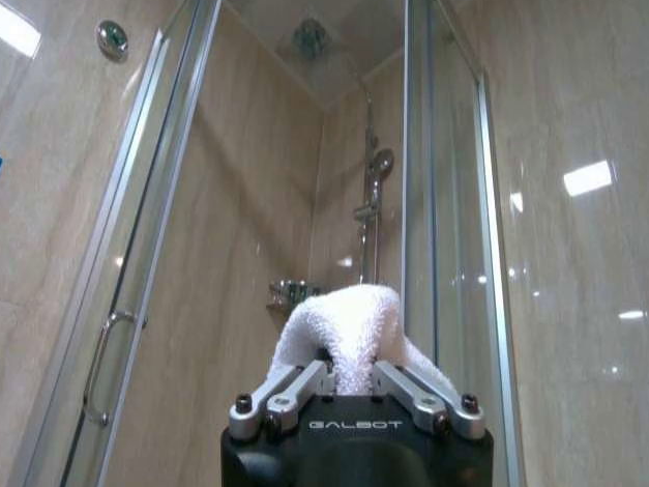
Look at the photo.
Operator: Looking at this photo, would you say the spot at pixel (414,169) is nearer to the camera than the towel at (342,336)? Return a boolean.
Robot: false
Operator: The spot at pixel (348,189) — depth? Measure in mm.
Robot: 1629
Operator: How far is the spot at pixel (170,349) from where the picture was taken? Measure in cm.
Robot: 114.9
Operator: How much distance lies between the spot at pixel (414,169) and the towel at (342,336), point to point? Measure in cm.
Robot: 65.8
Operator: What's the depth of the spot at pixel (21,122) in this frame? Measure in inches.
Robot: 38.6
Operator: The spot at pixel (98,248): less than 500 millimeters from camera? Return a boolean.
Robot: false
